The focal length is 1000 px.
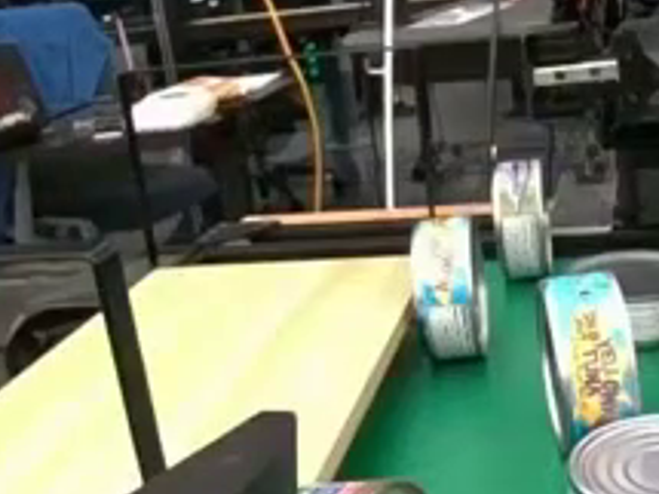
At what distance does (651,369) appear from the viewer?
53.1 cm

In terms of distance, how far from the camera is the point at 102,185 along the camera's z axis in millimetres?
2352

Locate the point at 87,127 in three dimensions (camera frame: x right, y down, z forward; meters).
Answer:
(-0.538, -0.268, 2.318)

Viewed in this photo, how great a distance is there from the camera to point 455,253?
55.8 cm

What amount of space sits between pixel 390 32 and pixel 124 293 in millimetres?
885

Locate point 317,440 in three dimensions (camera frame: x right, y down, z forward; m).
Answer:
(-0.004, 0.081, 0.415)

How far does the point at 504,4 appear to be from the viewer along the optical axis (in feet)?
3.58

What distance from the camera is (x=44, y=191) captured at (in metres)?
2.44

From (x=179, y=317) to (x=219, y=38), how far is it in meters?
2.69

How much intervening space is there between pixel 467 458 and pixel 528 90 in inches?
9.22

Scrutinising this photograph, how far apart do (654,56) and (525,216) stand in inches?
6.95

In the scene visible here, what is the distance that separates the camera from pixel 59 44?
247.4 cm

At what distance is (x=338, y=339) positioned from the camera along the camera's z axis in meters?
0.53

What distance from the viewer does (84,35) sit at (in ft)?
8.06

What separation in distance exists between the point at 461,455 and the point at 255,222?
1.447 feet

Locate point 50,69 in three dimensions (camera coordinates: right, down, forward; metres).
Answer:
(-0.663, -0.427, 2.489)

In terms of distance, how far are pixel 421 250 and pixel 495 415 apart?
108 mm

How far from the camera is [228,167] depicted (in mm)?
1985
